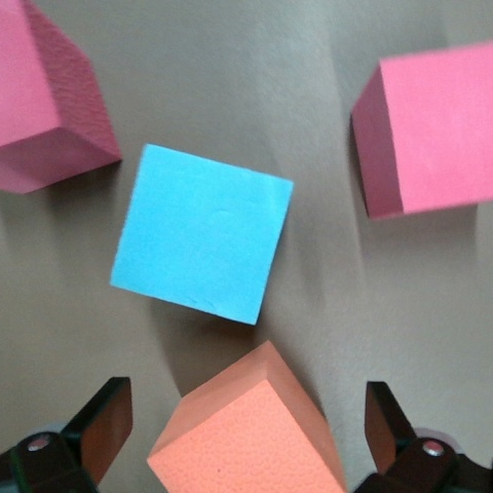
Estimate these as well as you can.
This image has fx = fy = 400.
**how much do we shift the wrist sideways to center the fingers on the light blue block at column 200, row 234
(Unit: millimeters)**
Left by 19 mm.

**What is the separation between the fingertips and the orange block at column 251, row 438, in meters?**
0.014 m.

